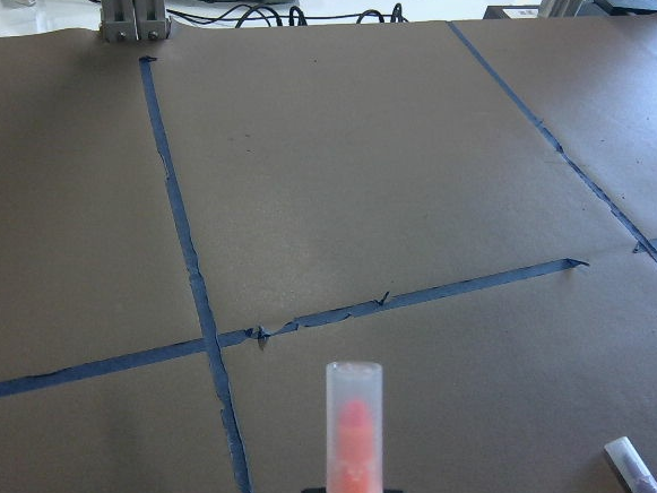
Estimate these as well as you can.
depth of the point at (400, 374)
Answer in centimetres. 36.1 cm
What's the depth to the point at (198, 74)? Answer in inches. 21.5 in
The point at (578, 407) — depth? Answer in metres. 0.366 m
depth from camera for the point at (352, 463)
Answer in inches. 5.7 in
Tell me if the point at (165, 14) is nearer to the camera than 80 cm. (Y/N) Y
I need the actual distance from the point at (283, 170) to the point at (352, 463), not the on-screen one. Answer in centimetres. 35.6 cm
